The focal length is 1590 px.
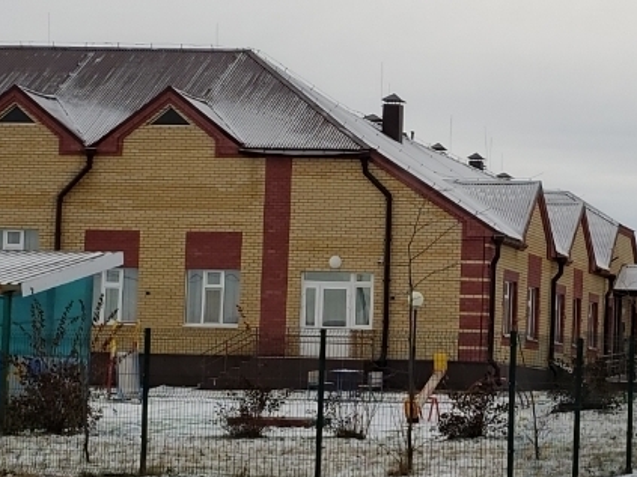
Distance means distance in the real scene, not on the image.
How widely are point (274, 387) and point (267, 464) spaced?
7.84m

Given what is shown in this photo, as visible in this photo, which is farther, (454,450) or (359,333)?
(359,333)

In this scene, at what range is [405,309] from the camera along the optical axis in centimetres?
4003

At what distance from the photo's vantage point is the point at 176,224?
41369 millimetres

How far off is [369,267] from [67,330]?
12005 millimetres

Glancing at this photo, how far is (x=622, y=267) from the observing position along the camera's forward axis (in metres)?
55.4

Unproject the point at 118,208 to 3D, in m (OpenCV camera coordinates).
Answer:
(-5.18, -0.77, 41.90)

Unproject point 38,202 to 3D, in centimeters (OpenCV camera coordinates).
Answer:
(-731, -93, 4244)

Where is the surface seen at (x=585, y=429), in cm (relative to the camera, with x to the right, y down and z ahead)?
(442, 317, 2611)

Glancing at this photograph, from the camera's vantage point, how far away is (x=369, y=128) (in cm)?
4772

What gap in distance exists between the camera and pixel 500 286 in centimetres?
4063

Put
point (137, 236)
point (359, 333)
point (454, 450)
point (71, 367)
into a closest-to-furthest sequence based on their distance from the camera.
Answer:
point (454, 450), point (71, 367), point (359, 333), point (137, 236)

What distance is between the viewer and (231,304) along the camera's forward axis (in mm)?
41042

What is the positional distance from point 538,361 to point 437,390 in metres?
10.7

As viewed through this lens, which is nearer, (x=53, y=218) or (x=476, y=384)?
(x=476, y=384)

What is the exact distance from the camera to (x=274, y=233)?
40773 mm

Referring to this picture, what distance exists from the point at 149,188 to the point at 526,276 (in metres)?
10.4

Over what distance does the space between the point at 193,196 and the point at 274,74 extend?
5.60 m

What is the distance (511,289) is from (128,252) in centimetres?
1003

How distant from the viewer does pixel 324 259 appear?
133 ft

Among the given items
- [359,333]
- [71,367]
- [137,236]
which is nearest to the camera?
[71,367]

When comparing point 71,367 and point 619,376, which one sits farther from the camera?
point 619,376

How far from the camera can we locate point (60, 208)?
42.3 meters
